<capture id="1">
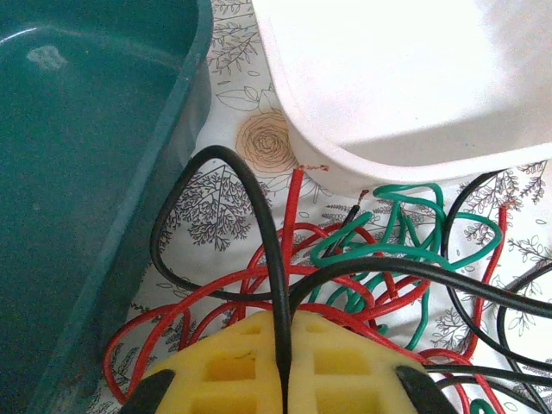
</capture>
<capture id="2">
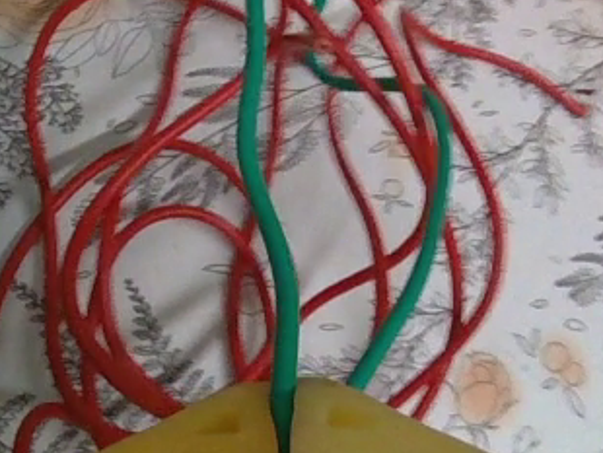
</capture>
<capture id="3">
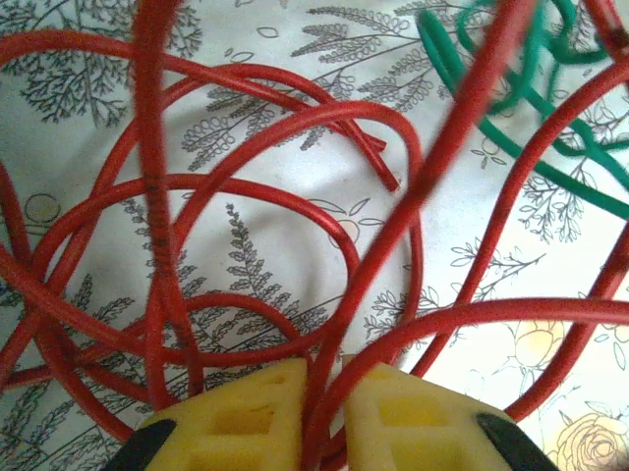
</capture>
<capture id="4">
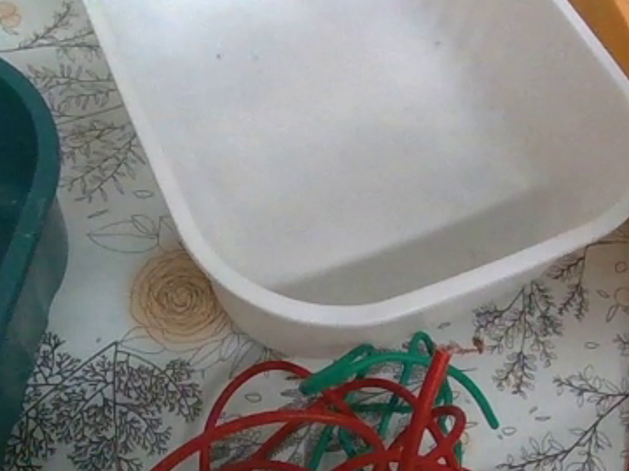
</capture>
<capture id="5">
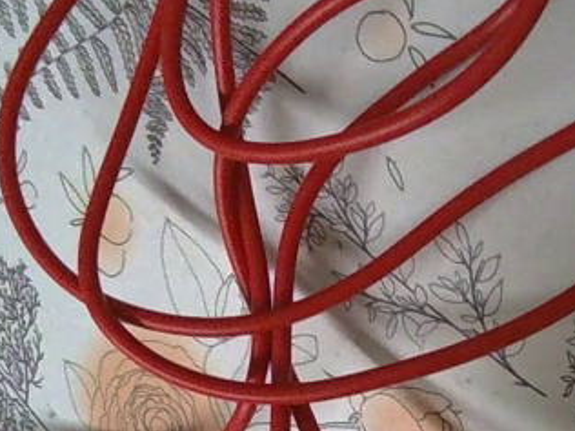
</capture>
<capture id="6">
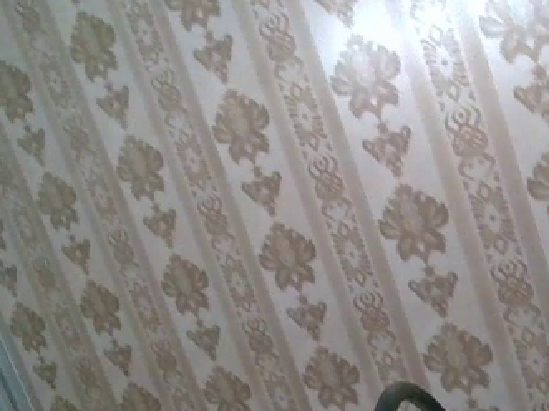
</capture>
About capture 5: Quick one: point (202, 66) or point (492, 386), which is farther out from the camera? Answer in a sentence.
Seen from the camera, of point (492, 386) and point (202, 66) the further one is point (202, 66).

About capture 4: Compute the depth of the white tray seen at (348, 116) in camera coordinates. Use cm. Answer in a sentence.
The camera sees the white tray seen at (348, 116) at a depth of 29.7 centimetres.

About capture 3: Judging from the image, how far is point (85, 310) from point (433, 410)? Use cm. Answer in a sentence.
The distance from point (85, 310) to point (433, 410) is 8.0 centimetres.

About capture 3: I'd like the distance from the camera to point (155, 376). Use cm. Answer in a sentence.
Relative to the camera, point (155, 376) sits at a depth of 7.6 centimetres.

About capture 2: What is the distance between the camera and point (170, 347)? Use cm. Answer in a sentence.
Relative to the camera, point (170, 347) sits at a depth of 17.9 centimetres.

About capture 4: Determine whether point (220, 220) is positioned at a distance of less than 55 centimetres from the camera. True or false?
True

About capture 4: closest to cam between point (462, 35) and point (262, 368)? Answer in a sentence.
From the camera's viewpoint, the closer of point (462, 35) and point (262, 368) is point (262, 368).

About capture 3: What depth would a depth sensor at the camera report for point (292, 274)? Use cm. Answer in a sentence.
Point (292, 274) sits 9.9 centimetres from the camera.

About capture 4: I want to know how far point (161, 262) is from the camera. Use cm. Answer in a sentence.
Measured from the camera, point (161, 262) is 25.8 centimetres away.

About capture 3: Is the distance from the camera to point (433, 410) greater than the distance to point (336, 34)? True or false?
False

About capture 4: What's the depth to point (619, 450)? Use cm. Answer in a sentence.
Point (619, 450) has a depth from the camera of 23.3 centimetres.

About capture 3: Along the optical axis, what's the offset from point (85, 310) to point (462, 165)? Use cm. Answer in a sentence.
Compared with point (85, 310), point (462, 165) is farther from the lens by 2.0 centimetres.

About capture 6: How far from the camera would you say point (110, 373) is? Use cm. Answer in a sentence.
Relative to the camera, point (110, 373) sits at a depth of 82.8 centimetres.

